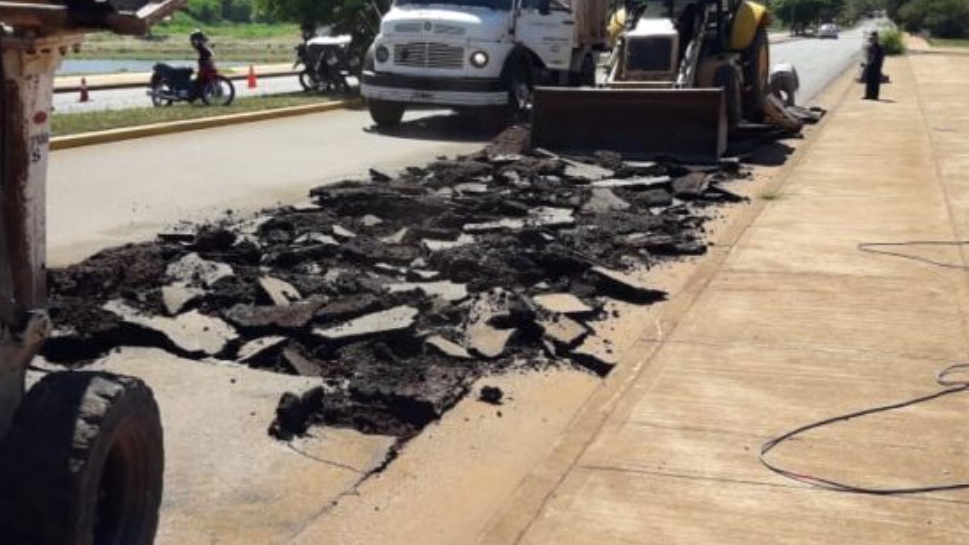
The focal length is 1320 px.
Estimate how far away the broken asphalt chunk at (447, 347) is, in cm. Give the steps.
Edges: (424, 336), (472, 359)
Physical size ≈ 30.8 cm
Apparent size = √((472 − 424)² + (359 − 336)²) = 53 px
Distance = focal length × physical size ÷ apparent size = 1320 × 30.8 ÷ 53 = 767.1 cm
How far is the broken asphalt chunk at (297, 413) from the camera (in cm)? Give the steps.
Edges: (273, 413), (322, 413)
Physical size ≈ 24.3 cm
Apparent size = 322 − 273 = 49 px
Distance = focal length × physical size ÷ apparent size = 1320 × 24.3 ÷ 49 = 654.6 cm
